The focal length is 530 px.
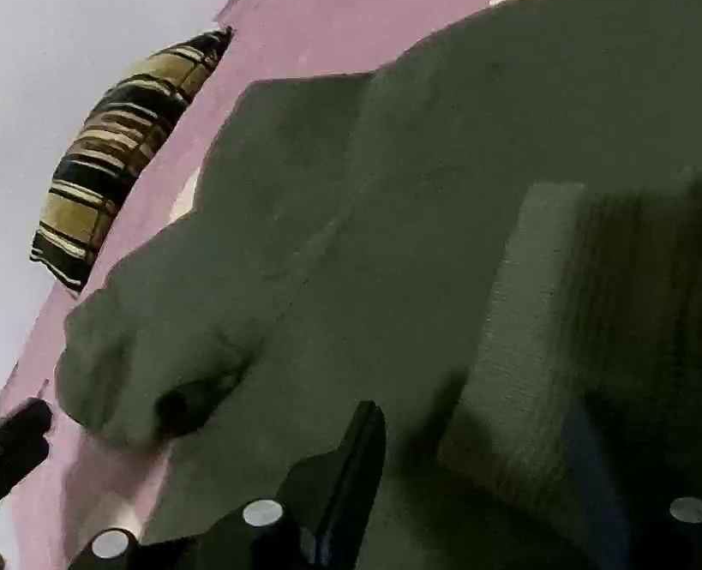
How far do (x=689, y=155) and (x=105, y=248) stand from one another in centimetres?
60.4

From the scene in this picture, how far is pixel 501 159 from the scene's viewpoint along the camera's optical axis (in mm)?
167

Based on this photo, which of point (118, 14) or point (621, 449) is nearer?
point (621, 449)

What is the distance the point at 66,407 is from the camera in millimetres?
377

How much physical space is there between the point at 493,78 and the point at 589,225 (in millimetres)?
97

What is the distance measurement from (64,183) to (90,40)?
0.441m

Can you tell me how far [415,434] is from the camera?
0.143 metres

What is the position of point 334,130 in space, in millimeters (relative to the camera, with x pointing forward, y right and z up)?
(255, -10, 76)

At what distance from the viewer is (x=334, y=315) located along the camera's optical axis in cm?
18.7

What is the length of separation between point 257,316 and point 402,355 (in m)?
0.076

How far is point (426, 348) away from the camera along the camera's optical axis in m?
0.153

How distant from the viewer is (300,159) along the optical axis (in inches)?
9.84

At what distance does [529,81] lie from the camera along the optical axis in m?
0.173

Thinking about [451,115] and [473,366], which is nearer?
[473,366]

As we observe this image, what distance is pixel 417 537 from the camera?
0.416 ft

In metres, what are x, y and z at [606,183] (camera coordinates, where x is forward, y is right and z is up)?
(0.133, 0.070, 0.029)

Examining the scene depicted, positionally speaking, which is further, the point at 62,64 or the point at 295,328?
the point at 62,64

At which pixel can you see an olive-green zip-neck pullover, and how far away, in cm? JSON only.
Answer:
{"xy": [651, 139], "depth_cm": 12.7}
